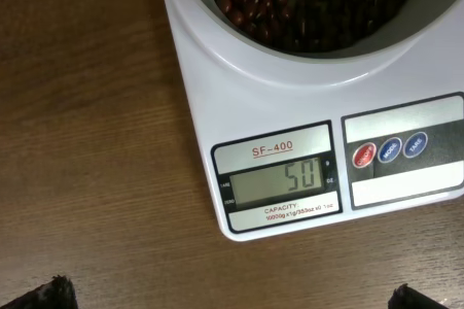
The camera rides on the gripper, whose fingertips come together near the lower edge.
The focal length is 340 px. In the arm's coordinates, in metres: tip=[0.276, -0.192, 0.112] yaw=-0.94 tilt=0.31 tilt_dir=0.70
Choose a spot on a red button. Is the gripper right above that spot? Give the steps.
Red button: pixel (366, 151)
Where the gripper would land: (240, 214)
Error right in the picture ≈ 0.071 m
Error up in the picture ≈ 0.039 m
Picture right, in the arm's axes = (cos(yaw), sin(yaw)) = (cos(-0.94), sin(-0.94)) = (0.590, -0.808)
Picture up, in the arm's axes = (-sin(yaw), cos(yaw)) = (0.808, 0.590)
Move = error right × picture right + error up × picture up = 0.071 × (0.590, -0.808) + 0.039 × (0.808, 0.590) = (0.073, -0.034) m
New position = tip + move = (0.276, -0.192) + (0.073, -0.034) = (0.349, -0.226) m
Distance to move = √(0.073² + (-0.034)²) = 0.081 m
Lined up (within 0.02 m)? 0.081 ≥ 0.02, so no
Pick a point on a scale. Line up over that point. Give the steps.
Scale: pixel (336, 130)
Where the gripper would land: (240, 214)
Error right in the picture ≈ 0.052 m
Error up in the picture ≈ 0.051 m
Picture right, in the arm's axes = (cos(yaw), sin(yaw)) = (cos(-0.94), sin(-0.94)) = (0.590, -0.808)
Picture up, in the arm's axes = (-sin(yaw), cos(yaw)) = (0.808, 0.590)
Move = error right × picture right + error up × picture up = 0.052 × (0.590, -0.808) + 0.051 × (0.808, 0.590) = (0.072, -0.012) m
New position = tip + move = (0.276, -0.192) + (0.072, -0.012) = (0.348, -0.204) m
Distance to move = √(0.072² + (-0.012)²) = 0.073 m
Lined up to begin with (within 0.02 m)? 0.073 ≥ 0.02, so no
